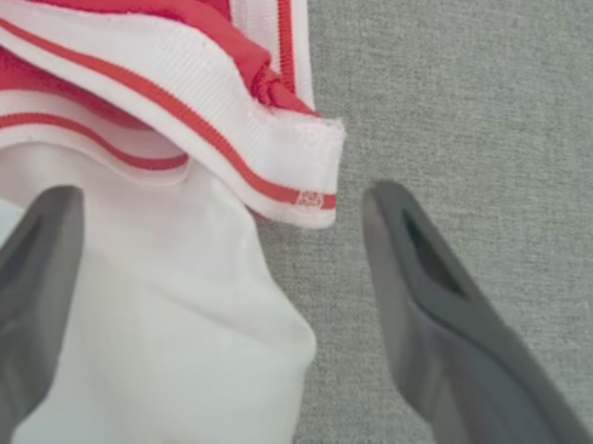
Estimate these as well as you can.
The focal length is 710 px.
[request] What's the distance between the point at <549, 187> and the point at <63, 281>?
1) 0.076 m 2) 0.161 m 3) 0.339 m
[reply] 2) 0.161 m
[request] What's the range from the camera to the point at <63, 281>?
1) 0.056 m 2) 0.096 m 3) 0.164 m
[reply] 2) 0.096 m
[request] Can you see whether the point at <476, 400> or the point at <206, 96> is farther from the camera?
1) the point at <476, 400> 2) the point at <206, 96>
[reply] 2) the point at <206, 96>
